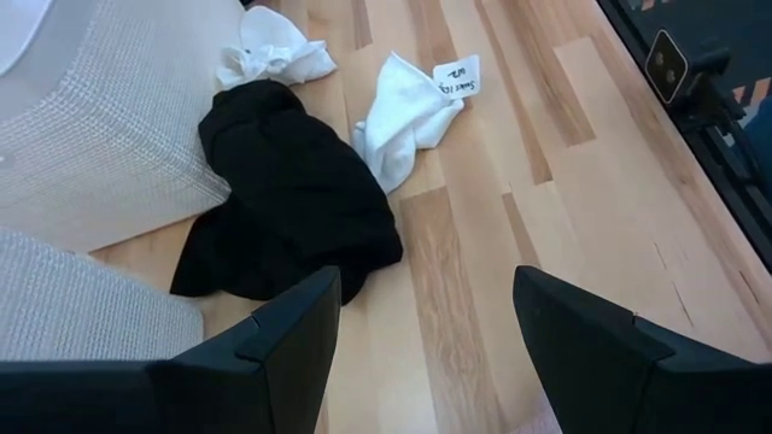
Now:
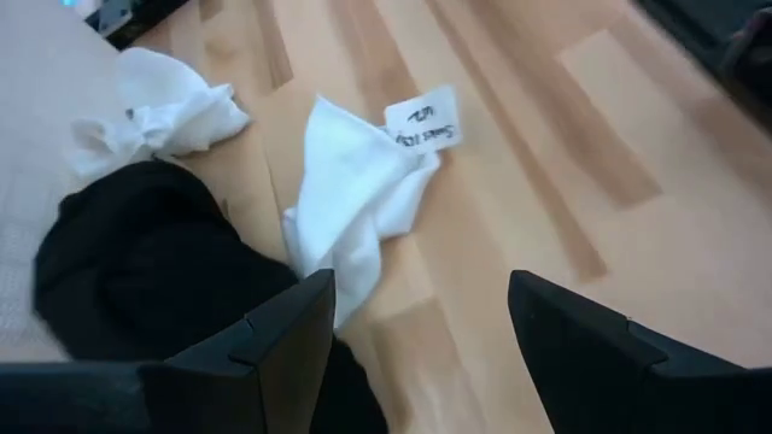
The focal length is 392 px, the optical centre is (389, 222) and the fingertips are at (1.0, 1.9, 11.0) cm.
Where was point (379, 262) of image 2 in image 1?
[413, 162]
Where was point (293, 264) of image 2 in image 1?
[357, 153]
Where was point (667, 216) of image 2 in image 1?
[595, 151]
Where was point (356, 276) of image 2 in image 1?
[396, 167]
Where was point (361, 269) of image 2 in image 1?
[400, 163]
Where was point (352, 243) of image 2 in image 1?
[397, 145]
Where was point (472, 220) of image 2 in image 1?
[477, 143]
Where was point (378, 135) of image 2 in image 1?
[427, 80]
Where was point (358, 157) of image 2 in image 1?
[412, 93]
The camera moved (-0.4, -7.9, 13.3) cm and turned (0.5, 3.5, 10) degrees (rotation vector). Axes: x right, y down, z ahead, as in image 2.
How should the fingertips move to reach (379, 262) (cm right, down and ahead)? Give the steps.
In image 1: (413, 162)
Lens distortion: small
Without the rotation = (413, 162) rotated by (-0.5, -3.5, -10) degrees = (379, 164)
Parallax in y = 164 - 262 = -98 px
Pixels from centre = 164 - 222 = -58 px
Depth = (focal length × move down - pixels from centre × move ahead) / parallax = (392 × (-7.9) - (-58) × 13.3) / (-98) = (-3096.8 - (-771.4)) / (-98) = -2325.4 / (-98) = 23.7 cm
Right of the camera = (x - centre x) × depth / focal length = (379 - 389) × 23.7 / 392 = -0.6 cm
Down from the camera = (y - centre y) × depth / focal length = (262 - 222) × 23.7 / 392 = 2.4 cm
Offset = (right, down, depth) - fingertips = (-0.6, 2.4, 23.7) - (1.0, 1.9, 11.0) = (-1.6, 0.5, 12.7) cm
Between the fingers? no
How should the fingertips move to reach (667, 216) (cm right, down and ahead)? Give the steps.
In image 1: (595, 151)
Lens distortion: small
Without the rotation = (595, 151) rotated by (-0.5, -3.5, -10) degrees = (551, 125)
Parallax in x = 551 - 667 = -116 px
Pixels from centre = 551 - 389 = 162 px
Depth = (focal length × move right - pixels from centre × move ahead) / parallax = (392 × (-0.4) - 162 × 13.3) / (-116) = (-156.8 - 2154.6) / (-116) = -2311.4 / (-116) = 19.9 cm
Right of the camera ≈ 14.3 cm
Down from the camera ≈ -0.3 cm
Offset = (right, down, depth) - fingertips = (14.3, -0.3, 19.9) - (1.0, 1.9, 11.0) = (13.3, -2.2, 8.9) cm
Between the fingers? no
